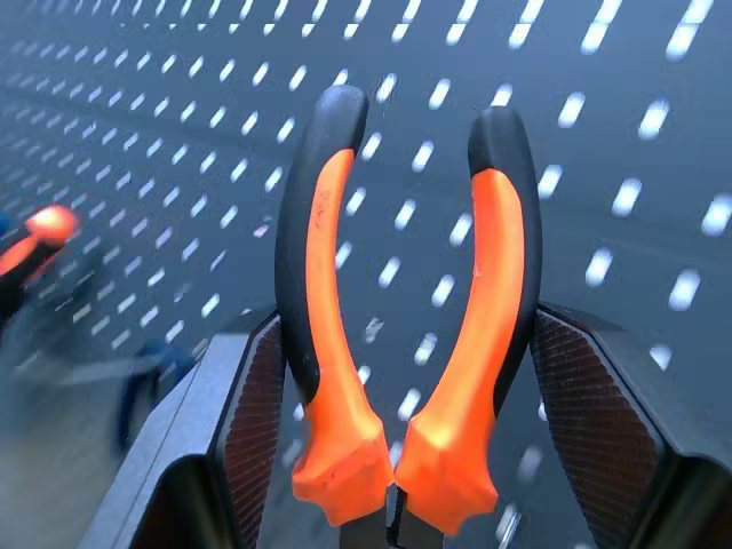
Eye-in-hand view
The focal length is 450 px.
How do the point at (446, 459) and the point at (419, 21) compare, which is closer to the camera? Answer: point at (446, 459)
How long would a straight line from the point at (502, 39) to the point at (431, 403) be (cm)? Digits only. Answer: 13.6
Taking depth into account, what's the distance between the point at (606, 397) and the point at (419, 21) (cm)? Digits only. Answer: 15.6
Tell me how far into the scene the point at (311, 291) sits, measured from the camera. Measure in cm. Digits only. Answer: 8.7
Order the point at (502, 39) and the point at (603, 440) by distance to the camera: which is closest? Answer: point at (603, 440)
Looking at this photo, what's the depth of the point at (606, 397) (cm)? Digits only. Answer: 6.9
